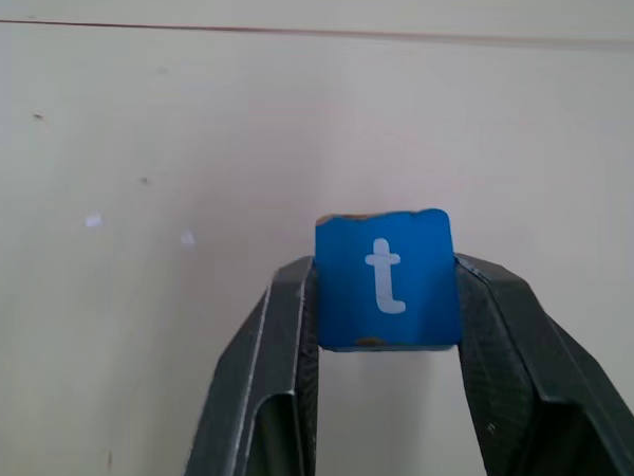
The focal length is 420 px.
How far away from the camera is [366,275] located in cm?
9.6

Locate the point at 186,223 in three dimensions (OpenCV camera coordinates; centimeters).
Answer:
(-4.2, -0.5, 13.3)

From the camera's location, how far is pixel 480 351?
0.247 feet

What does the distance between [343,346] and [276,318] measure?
2.5cm

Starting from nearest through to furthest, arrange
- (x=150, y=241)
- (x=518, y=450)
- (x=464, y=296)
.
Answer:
(x=518, y=450)
(x=464, y=296)
(x=150, y=241)

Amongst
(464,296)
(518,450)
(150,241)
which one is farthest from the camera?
(150,241)

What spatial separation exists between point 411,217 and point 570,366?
4.7 centimetres

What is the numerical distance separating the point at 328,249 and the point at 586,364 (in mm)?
56

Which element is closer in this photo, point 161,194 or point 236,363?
point 236,363

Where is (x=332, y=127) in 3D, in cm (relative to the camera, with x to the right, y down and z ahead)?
(0.5, -3.9, 14.7)

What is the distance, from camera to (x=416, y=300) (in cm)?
9.1

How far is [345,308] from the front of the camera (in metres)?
0.093

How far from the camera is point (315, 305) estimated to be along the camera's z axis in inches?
3.54

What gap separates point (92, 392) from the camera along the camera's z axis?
4.38 inches

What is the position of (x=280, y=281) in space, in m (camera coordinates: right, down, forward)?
(-0.007, 0.009, 0.084)

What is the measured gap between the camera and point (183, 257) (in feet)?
0.420

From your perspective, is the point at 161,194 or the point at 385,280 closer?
the point at 385,280

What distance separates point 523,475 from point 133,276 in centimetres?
11.1

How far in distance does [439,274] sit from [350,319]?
0.073 feet

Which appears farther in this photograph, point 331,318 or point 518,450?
point 331,318

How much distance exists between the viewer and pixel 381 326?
91 millimetres

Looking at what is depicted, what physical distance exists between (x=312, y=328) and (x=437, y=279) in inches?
1.22

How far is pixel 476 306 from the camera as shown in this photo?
0.079 metres
